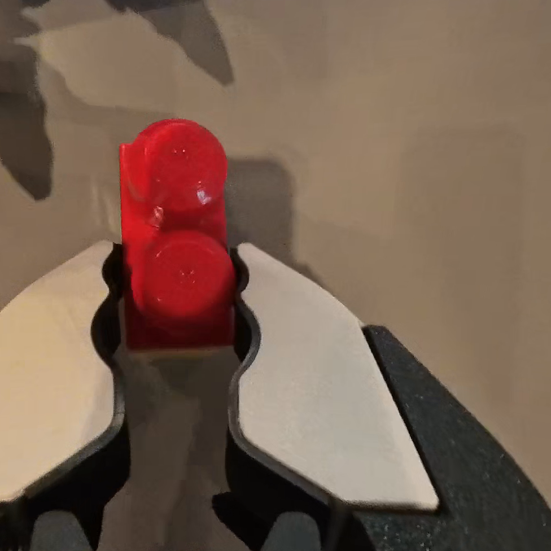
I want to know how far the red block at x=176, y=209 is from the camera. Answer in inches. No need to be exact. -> ~5 inches
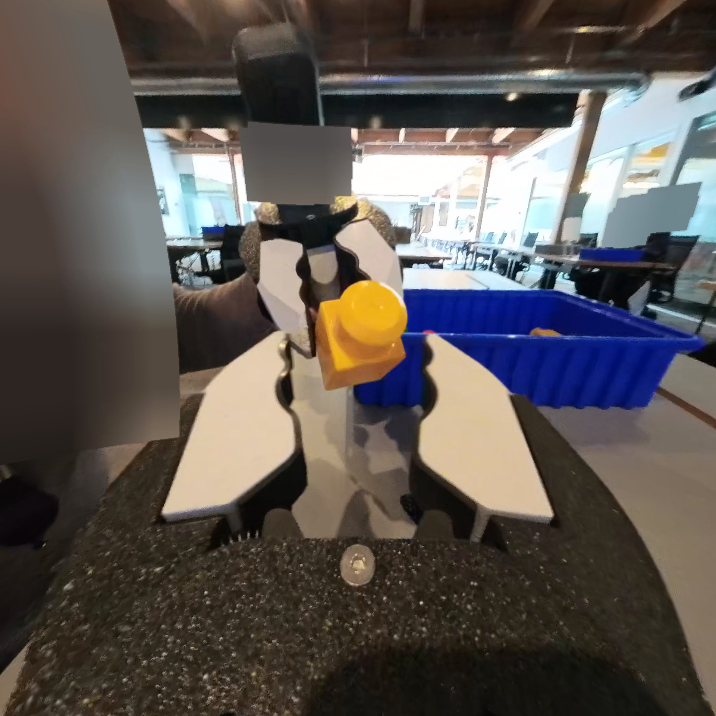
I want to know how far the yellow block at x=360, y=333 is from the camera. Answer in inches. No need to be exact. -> ~4 inches
